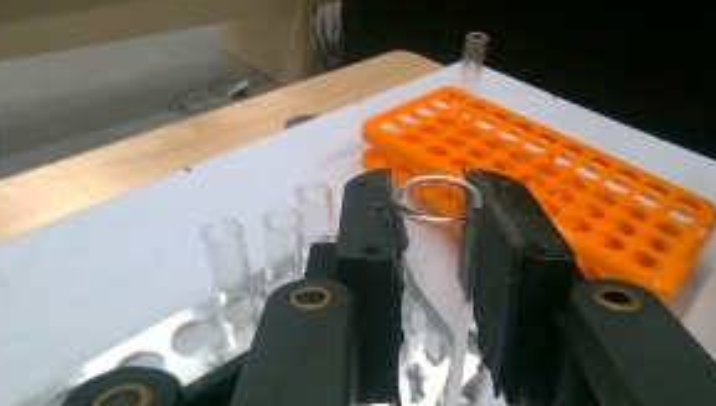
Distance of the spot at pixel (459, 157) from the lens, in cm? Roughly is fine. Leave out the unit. 39
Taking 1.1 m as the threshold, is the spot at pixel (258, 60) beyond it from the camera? yes
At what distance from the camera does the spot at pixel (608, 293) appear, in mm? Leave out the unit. 74
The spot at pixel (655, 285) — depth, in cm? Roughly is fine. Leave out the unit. 30
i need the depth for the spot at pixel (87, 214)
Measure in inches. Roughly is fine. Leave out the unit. 15
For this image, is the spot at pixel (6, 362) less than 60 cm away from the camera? yes
